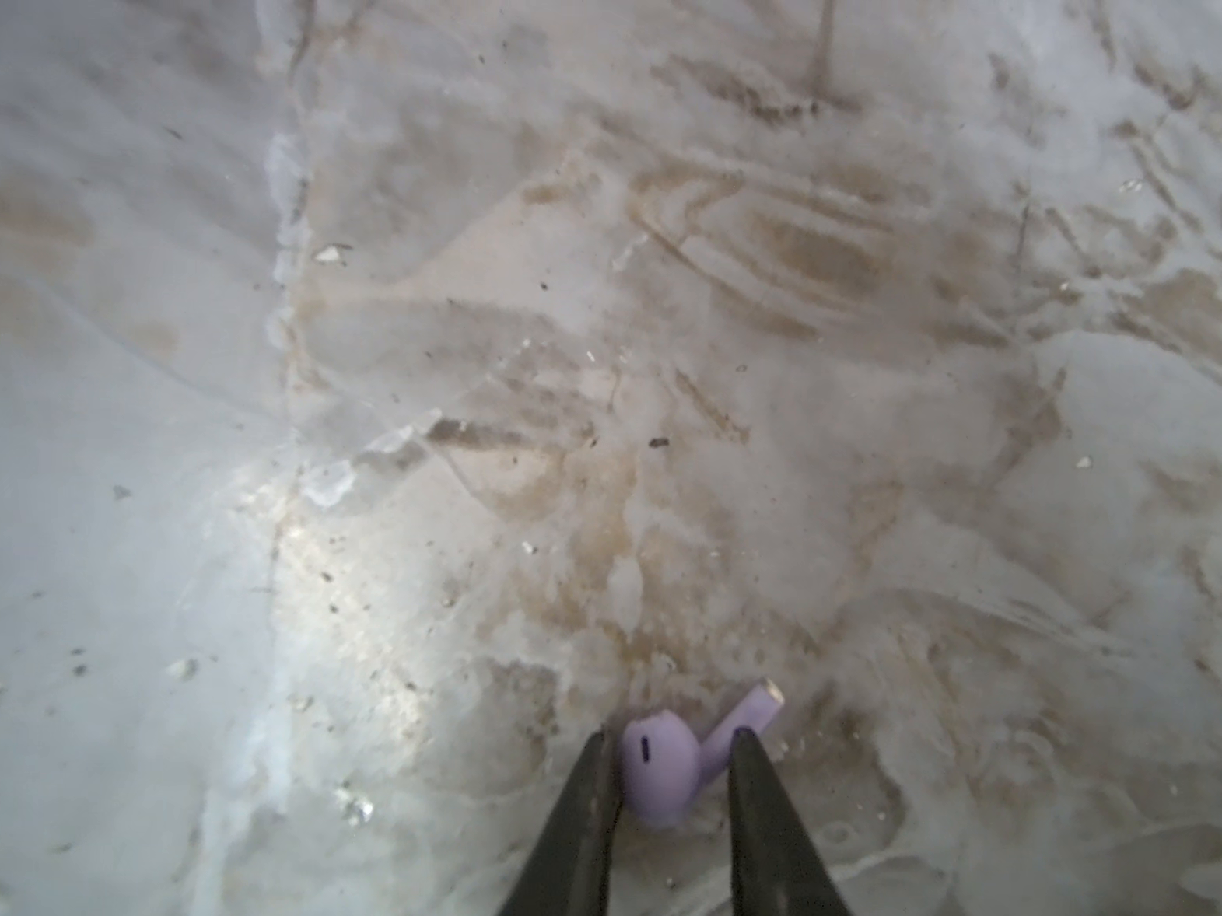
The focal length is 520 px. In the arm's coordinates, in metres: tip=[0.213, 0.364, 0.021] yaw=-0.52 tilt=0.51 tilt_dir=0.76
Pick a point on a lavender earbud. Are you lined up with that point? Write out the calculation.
Lavender earbud: pixel (672, 766)
Where the gripper would land: (668, 759)
Error right in the picture ≈ 0.000 m
Error up in the picture ≈ -0.001 m
Picture right, in the arm's axes = (cos(yaw), sin(yaw)) = (cos(-0.52), sin(-0.52)) = (0.868, -0.497)
Picture up, in the arm's axes = (-sin(yaw), cos(yaw)) = (0.497, 0.868)
Move = error right * picture right + error up * picture up = 0.000 * (0.868, -0.497) + (-0.001) * (0.497, 0.868) = (0.000, -0.001) m
New position = tip + move = (0.213, 0.364) + (0.000, -0.001) = (0.213, 0.363) m
Length of the move = sqrt(0.000^2 + (-0.001)^2) = 0.001 m
Lined up (within 0.02 m)? 0.001 < 0.02, so yes
